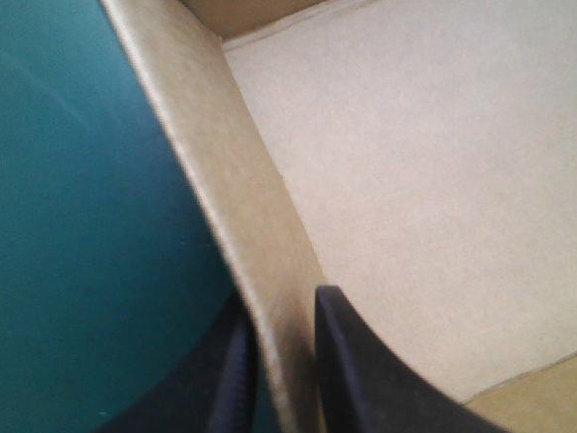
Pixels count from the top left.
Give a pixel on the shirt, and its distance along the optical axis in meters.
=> Not visible
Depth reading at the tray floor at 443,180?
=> Around 0.19m
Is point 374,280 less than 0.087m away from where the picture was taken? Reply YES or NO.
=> NO
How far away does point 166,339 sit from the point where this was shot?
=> Around 0.19m
